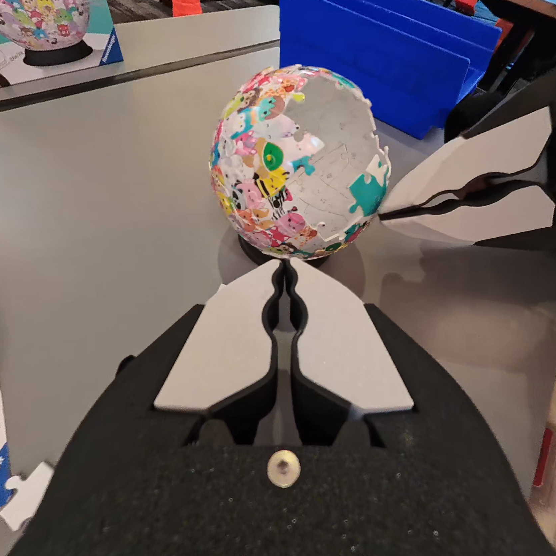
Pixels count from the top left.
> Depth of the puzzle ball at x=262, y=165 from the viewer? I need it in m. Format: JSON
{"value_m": 0.148}
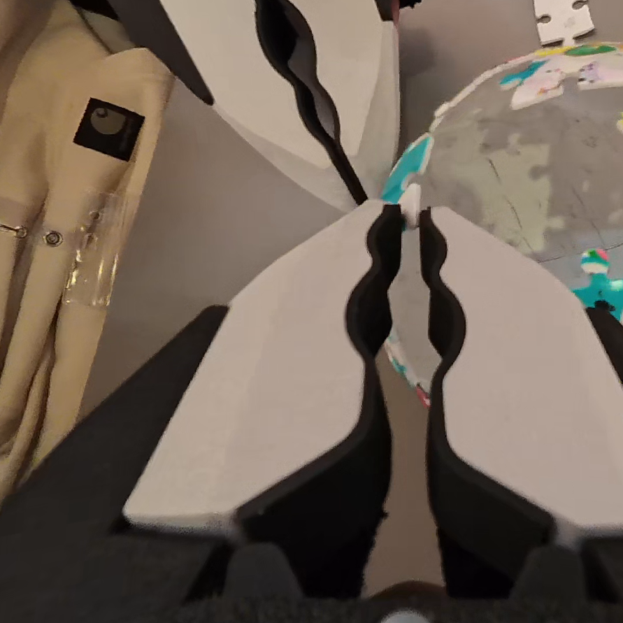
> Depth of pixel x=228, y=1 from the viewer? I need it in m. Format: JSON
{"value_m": 0.165}
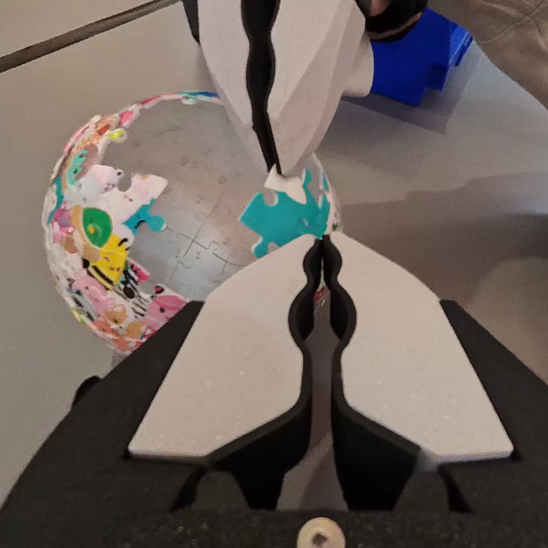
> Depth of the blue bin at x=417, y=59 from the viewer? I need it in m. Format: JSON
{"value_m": 0.349}
